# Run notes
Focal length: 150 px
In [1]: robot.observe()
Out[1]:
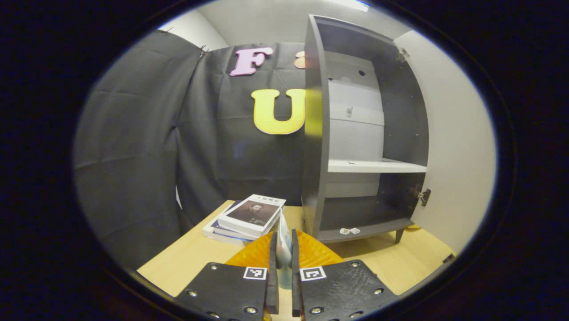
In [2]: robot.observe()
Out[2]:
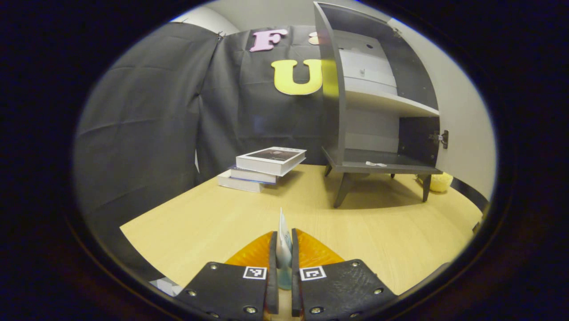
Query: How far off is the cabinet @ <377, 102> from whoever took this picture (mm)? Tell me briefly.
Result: The distance between the lens and the cabinet @ <377, 102> is 315 millimetres.
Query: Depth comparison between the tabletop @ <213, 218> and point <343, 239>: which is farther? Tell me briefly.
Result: Between the tabletop @ <213, 218> and point <343, 239>, the one lying at greater depth is the tabletop @ <213, 218>.
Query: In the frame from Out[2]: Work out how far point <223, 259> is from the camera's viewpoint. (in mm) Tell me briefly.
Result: Point <223, 259> is at a depth of 180 millimetres.
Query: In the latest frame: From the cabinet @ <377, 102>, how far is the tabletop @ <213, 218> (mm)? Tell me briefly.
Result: As the crow flies, the cabinet @ <377, 102> to the tabletop @ <213, 218> is 580 millimetres.
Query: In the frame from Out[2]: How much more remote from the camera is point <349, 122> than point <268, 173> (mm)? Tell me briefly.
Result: Compared with point <268, 173>, point <349, 122> is farther from the lens by 112 millimetres.
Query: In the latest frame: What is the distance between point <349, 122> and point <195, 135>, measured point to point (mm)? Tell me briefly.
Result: Between point <349, 122> and point <195, 135>, the distance is 905 millimetres.
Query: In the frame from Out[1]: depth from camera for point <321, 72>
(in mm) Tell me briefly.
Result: The z-distance from the camera to point <321, 72> is 247 millimetres.
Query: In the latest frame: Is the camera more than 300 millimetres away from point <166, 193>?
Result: yes
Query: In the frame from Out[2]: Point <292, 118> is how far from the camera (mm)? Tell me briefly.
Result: Point <292, 118> has a depth from the camera of 771 millimetres.
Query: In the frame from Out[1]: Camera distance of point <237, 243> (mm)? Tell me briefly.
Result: The camera sees point <237, 243> at a depth of 414 millimetres.
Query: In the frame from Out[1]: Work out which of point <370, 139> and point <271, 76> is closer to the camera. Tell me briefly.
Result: From the camera's viewpoint, the closer of point <370, 139> and point <271, 76> is point <370, 139>.
